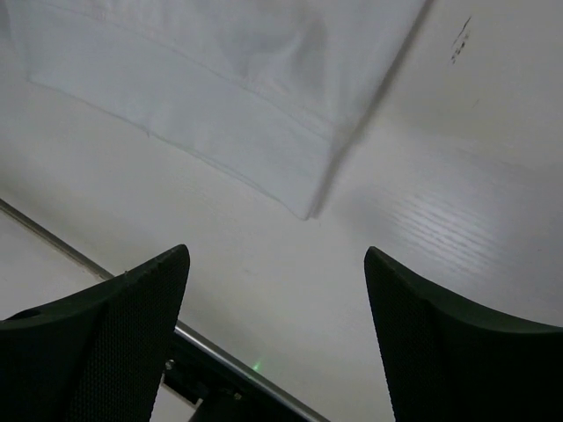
Which is more close to camera, the point at (x=250, y=145) or the point at (x=292, y=377)?
point at (x=250, y=145)
distance the point at (x=378, y=298) and the point at (x=284, y=106)
Give it in centimeters. A rough figure will do. Leave out the unit.
14
Which has more distance from the camera: the point at (x=123, y=25) or the point at (x=378, y=298)?
point at (x=123, y=25)
From the camera's point of view, which is nearer: the point at (x=246, y=150) or the point at (x=475, y=120)?
point at (x=475, y=120)
